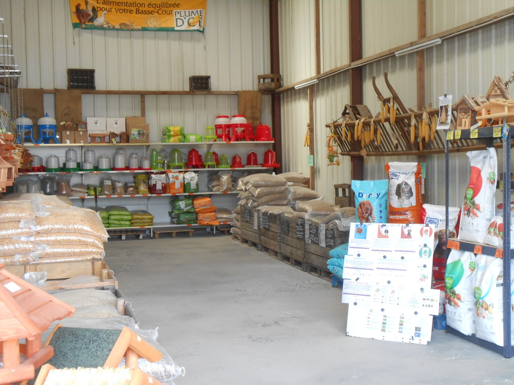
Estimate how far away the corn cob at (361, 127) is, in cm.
1035.0
